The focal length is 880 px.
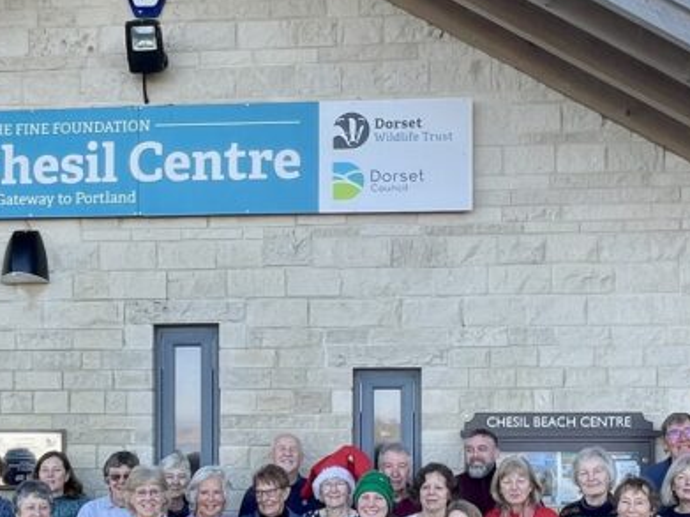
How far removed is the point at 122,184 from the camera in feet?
18.8

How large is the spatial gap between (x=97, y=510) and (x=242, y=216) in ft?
7.08

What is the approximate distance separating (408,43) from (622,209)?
5.74ft

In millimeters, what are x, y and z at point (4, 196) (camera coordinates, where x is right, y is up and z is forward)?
(-2247, 405, 5685)

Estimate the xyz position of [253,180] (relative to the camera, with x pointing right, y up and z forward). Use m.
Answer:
(-0.61, 0.49, 5.80)

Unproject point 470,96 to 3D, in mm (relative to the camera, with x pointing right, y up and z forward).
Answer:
(795, 1029, 5994)

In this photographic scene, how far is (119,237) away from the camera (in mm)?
5732

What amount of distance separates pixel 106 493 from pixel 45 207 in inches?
75.6

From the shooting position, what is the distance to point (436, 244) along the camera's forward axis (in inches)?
229

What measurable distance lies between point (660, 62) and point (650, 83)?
35 centimetres

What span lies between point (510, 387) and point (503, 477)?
4.01 feet

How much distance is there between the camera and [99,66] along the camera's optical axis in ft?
19.5

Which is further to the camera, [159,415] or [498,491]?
[159,415]

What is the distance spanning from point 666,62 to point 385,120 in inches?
65.2

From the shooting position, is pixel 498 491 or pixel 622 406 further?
pixel 622 406

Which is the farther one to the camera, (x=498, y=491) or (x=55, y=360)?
(x=55, y=360)

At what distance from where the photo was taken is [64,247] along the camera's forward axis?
5695mm

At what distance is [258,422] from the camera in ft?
18.2

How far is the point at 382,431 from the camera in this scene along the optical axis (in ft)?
18.6

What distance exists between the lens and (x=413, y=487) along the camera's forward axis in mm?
5030

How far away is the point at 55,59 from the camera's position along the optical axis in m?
5.92
